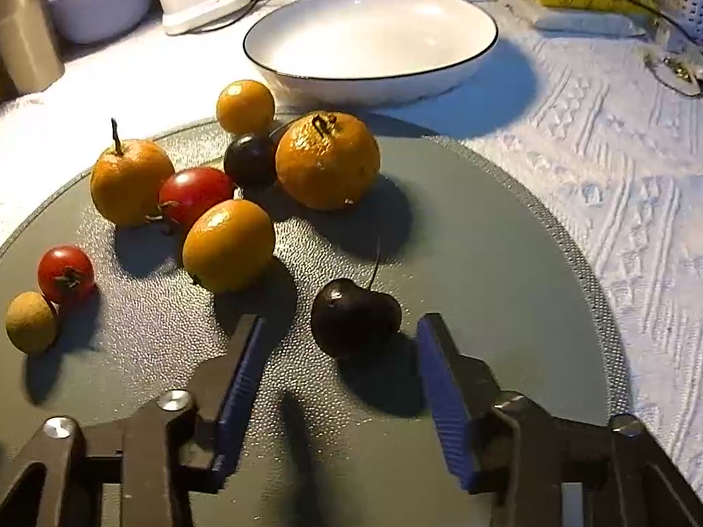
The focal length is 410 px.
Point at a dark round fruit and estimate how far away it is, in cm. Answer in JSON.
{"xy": [251, 159], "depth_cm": 17.8}
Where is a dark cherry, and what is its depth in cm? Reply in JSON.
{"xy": [355, 317], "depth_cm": 12.0}
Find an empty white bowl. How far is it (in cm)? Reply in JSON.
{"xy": [373, 45], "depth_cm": 28.7}
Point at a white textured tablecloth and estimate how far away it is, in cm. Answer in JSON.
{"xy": [678, 214], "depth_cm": 15.5}
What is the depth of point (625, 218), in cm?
16.0
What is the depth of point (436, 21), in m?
0.292
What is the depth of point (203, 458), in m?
0.065
